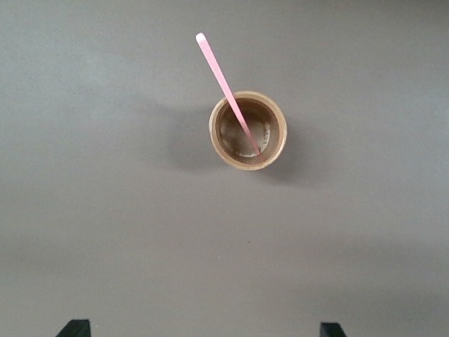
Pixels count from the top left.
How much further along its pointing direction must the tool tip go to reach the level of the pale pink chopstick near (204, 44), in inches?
Approximately 7.0 inches.

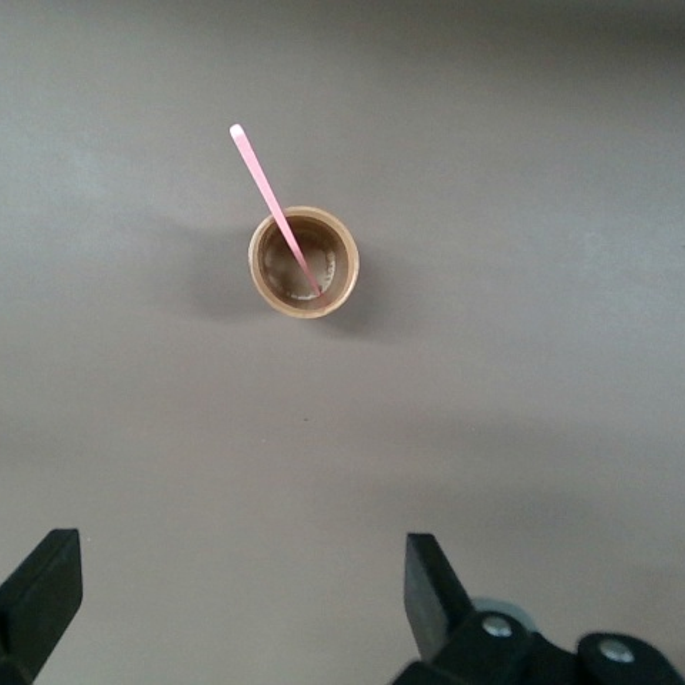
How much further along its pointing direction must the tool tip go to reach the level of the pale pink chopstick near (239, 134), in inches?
Approximately 6.7 inches.

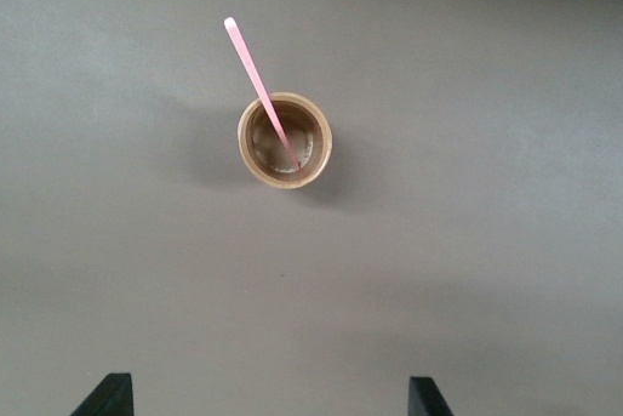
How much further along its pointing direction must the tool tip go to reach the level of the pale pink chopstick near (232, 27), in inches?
Approximately 6.3 inches.

